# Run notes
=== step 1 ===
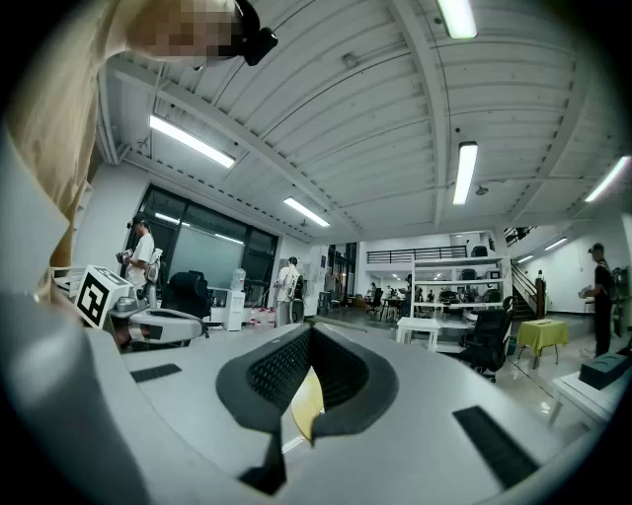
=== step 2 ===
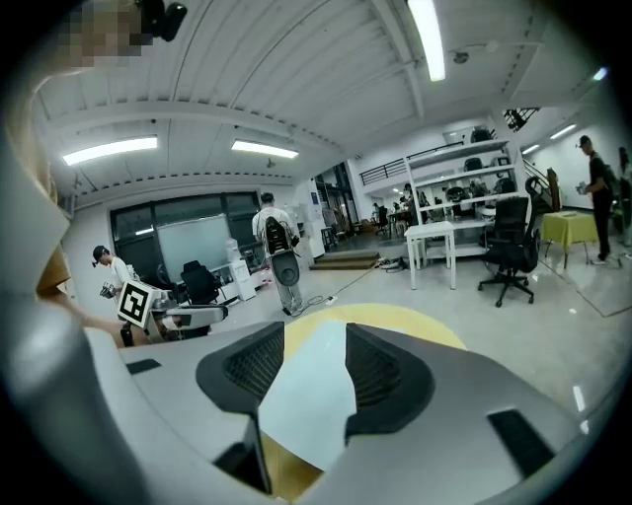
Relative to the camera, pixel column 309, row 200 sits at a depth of 5.26 metres.
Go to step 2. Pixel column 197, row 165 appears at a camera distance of 2.35 metres.
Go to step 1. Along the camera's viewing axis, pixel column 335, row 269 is 6.43 metres out.
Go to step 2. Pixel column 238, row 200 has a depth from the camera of 3.87 metres.
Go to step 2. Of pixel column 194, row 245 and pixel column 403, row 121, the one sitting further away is pixel column 194, row 245.
